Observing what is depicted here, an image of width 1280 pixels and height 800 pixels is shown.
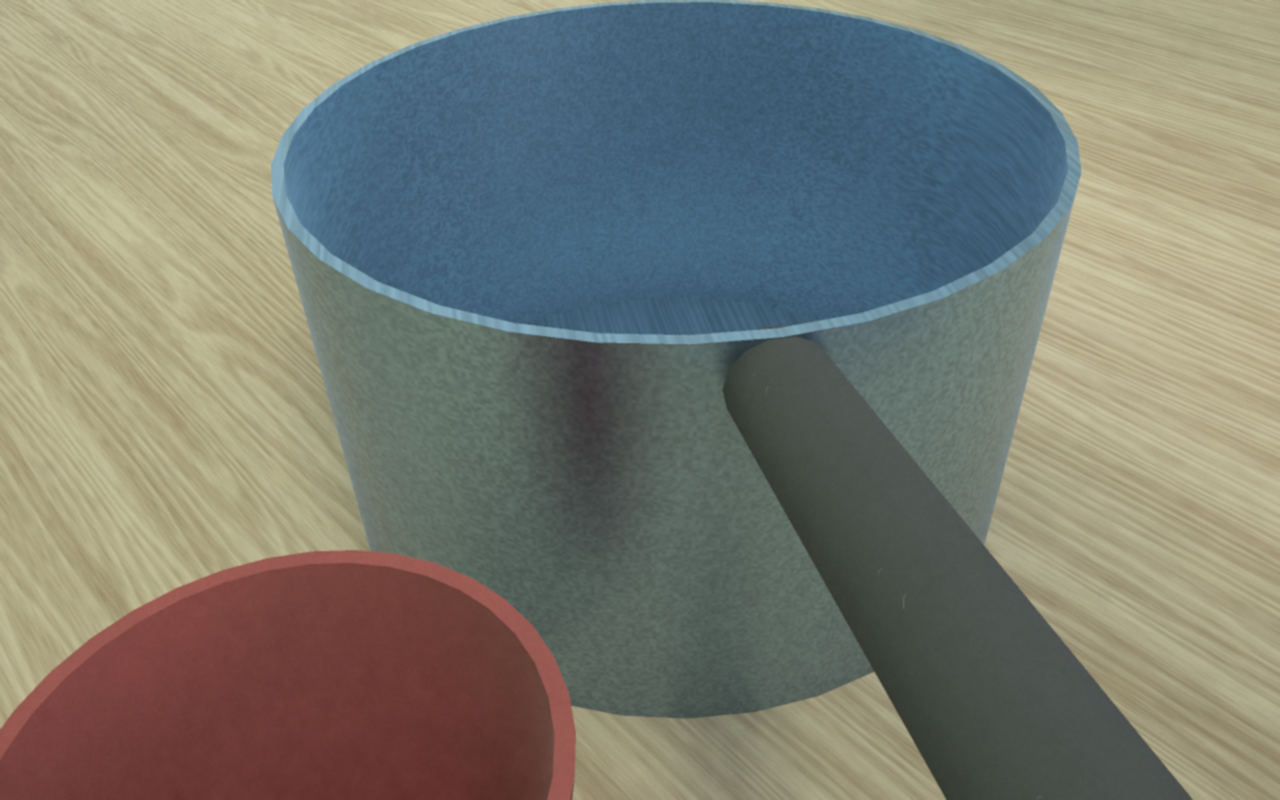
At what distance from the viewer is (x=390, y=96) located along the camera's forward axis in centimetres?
33.6

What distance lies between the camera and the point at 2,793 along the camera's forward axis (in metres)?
0.156

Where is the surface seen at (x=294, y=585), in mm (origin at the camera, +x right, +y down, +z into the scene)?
(-58, 31, 187)

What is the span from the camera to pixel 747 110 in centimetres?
38.3

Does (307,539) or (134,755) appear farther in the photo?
(307,539)

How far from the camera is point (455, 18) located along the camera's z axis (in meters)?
0.708

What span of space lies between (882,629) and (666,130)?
27.8 cm

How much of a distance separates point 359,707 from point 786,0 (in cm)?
62.0

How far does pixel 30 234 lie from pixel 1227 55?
2.030 ft

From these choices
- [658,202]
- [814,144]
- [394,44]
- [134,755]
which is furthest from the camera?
[394,44]

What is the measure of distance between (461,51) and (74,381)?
0.187 metres

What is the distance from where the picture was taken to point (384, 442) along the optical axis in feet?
0.855

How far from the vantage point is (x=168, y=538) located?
337mm

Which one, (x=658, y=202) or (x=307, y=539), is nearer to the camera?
(x=307, y=539)

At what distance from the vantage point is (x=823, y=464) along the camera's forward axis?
0.172m

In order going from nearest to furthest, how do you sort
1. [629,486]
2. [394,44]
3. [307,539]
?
1. [629,486]
2. [307,539]
3. [394,44]

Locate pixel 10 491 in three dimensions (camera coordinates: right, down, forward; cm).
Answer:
(-19.9, 2.9, 35.6)

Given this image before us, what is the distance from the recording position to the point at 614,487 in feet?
0.765

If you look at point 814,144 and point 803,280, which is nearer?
point 814,144

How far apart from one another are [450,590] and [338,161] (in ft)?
0.580

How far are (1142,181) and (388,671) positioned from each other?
0.435m

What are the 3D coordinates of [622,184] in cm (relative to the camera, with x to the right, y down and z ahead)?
(-0.6, -7.7, 40.2)

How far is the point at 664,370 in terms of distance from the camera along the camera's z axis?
0.699ft
